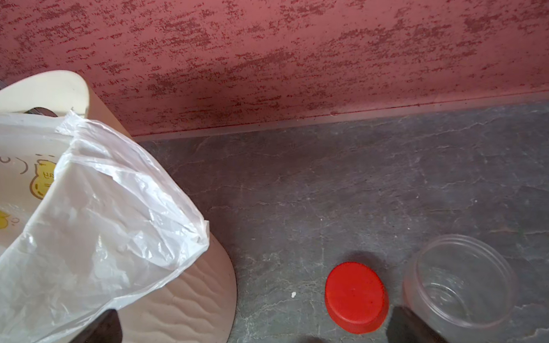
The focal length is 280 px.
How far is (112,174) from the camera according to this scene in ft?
0.486

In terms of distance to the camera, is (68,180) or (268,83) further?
(268,83)

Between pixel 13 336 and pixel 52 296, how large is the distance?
0.067 feet

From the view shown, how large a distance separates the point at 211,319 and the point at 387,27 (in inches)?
16.49

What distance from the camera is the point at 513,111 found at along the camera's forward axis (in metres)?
0.423

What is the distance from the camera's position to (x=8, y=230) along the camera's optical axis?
269mm

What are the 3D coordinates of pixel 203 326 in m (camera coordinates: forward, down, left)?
(0.291, 0.155, 0.078)

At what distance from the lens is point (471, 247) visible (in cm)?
23.3

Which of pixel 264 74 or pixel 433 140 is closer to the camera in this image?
pixel 433 140

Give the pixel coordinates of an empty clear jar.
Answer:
[459, 283]

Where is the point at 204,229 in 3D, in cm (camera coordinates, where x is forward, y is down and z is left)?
(16.0, 3.2, 4.2)

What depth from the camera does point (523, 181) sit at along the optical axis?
14.52 inches

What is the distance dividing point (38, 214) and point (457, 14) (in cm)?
47.4

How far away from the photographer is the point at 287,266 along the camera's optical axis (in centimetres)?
38.9

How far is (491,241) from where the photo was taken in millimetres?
343

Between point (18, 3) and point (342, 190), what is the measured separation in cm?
61.4

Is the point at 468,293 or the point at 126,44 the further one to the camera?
the point at 126,44

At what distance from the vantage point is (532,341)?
0.947ft
